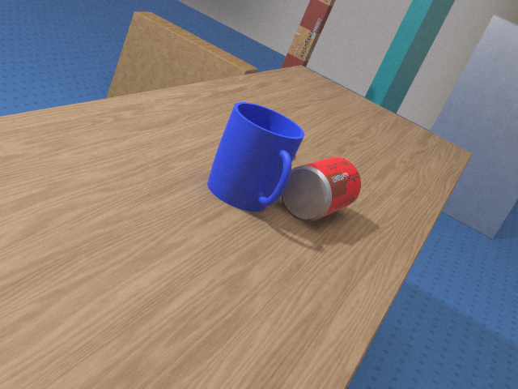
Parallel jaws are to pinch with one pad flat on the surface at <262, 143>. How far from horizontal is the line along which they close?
1°.

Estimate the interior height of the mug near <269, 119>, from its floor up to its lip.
10 centimetres.

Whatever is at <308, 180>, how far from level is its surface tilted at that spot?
90°.

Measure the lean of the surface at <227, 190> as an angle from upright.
6°.

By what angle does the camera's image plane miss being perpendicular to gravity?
67°.

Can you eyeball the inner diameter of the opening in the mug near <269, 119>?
9 centimetres.

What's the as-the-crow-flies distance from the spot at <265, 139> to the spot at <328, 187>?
11 centimetres.

